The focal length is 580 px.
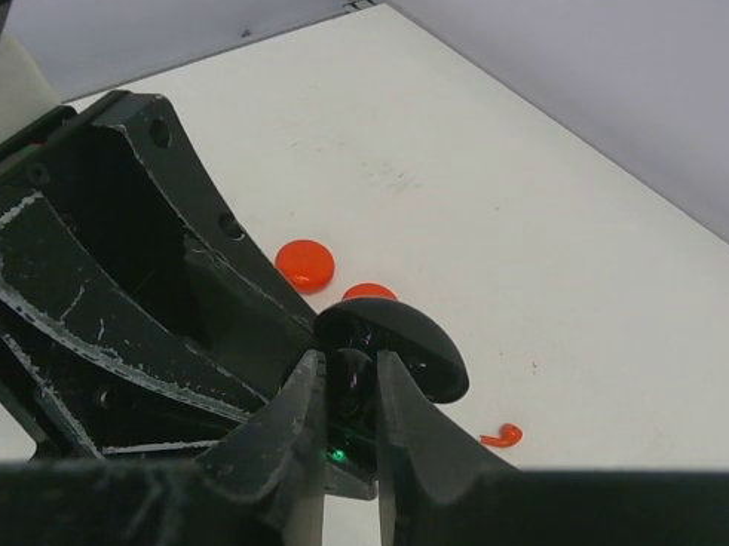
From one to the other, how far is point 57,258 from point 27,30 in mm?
598

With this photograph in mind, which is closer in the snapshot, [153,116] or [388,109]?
[153,116]

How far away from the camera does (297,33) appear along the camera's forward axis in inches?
28.42

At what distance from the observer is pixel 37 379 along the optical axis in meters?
0.140

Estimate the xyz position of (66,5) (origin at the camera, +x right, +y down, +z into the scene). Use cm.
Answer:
(-31.1, -27.9, 60.5)

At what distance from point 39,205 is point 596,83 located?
2.135 ft

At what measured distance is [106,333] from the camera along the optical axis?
135 millimetres

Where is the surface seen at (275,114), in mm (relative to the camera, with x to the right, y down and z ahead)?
(-94, -166, 615)

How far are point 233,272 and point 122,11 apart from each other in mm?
610

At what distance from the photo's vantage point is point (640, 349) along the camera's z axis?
0.493 meters

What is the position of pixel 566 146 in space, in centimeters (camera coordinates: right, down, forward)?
(22.8, -14.3, 66.0)

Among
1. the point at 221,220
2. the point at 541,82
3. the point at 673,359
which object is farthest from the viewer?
the point at 541,82

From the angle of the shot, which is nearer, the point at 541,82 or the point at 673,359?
the point at 673,359

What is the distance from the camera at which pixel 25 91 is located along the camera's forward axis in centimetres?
15.1

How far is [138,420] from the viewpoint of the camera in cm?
16.3

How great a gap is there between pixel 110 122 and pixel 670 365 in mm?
484

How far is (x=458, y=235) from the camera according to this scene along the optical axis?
0.545m

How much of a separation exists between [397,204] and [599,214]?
0.212 meters

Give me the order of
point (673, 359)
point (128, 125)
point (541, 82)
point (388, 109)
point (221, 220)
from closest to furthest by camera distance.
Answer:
point (128, 125) → point (221, 220) → point (673, 359) → point (388, 109) → point (541, 82)

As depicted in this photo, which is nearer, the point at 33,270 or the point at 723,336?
the point at 33,270

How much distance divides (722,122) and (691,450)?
329 mm

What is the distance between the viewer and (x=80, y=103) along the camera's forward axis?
59.7 cm

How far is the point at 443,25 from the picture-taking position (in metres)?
0.775
